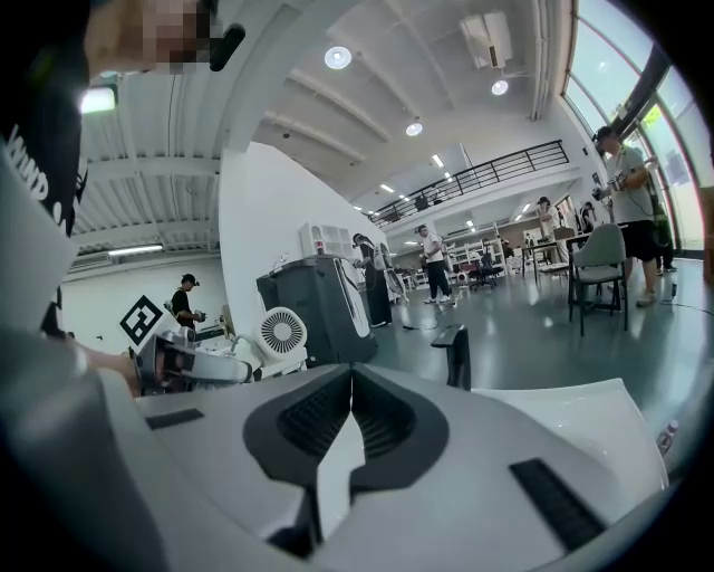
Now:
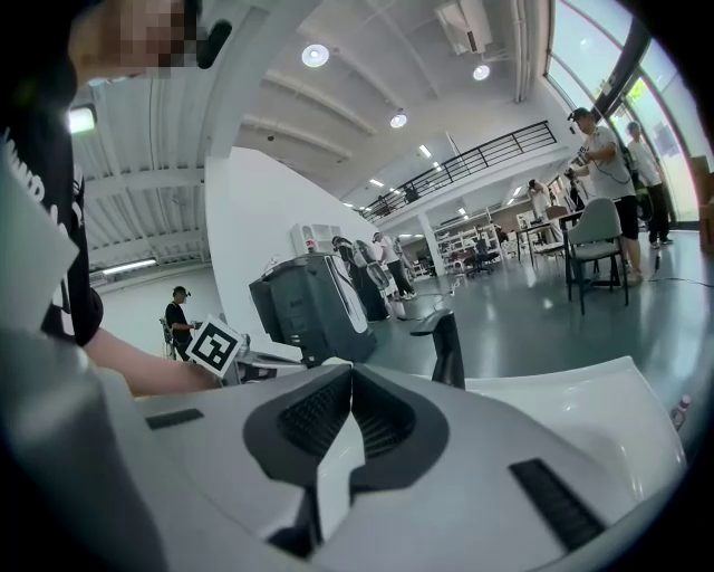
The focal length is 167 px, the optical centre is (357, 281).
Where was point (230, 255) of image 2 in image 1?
[240, 249]
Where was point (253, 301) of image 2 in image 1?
[259, 296]
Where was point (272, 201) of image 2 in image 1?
[284, 199]
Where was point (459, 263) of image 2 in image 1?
[463, 275]
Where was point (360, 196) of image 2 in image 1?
[370, 200]
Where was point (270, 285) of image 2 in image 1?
[277, 282]
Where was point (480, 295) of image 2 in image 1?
[481, 309]
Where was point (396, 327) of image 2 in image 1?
[399, 334]
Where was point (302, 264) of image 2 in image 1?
[311, 264]
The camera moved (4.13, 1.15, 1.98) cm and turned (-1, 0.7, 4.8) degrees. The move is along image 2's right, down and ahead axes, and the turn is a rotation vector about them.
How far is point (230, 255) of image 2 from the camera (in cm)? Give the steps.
In image 1: (240, 249)
Lens distortion: too large to triangulate
Estimated depth: about 121.8 cm
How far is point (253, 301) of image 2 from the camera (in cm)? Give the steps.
In image 1: (259, 296)
Lens distortion: too large to triangulate
Estimated depth: about 129.2 cm
